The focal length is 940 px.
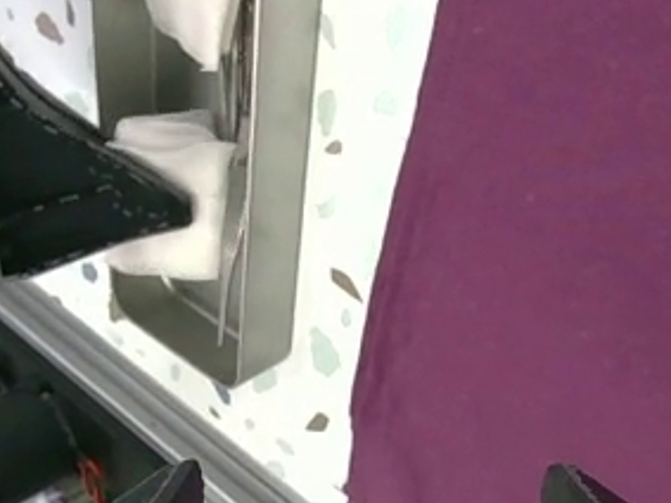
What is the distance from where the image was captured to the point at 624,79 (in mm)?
254

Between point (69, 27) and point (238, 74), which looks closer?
point (238, 74)

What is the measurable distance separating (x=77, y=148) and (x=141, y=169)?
0.091ft

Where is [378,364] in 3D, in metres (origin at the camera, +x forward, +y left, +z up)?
(0.353, -0.016, -0.043)

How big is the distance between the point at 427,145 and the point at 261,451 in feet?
0.656

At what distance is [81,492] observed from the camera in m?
0.574

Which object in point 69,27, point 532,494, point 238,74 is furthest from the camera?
point 69,27

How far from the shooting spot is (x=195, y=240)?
379mm

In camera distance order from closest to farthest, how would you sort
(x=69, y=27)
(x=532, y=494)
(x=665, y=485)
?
1. (x=665, y=485)
2. (x=532, y=494)
3. (x=69, y=27)

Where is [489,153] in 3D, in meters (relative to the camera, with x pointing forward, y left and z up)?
(0.291, -0.047, 0.030)

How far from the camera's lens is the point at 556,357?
298 mm

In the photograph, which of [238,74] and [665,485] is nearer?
[665,485]

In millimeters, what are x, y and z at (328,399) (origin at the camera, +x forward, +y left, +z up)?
(396, 3, -64)

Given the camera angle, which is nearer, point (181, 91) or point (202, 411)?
point (181, 91)

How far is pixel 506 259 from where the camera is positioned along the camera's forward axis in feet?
0.981

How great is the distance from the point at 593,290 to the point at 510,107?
0.196 ft

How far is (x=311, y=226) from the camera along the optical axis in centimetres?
36.7

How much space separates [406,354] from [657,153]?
12.7 cm

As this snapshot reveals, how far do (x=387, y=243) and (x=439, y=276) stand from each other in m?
0.024

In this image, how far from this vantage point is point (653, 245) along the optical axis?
0.262 meters

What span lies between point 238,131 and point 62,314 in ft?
0.739

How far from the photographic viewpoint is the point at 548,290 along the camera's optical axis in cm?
29.1

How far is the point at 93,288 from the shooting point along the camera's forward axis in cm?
50.3
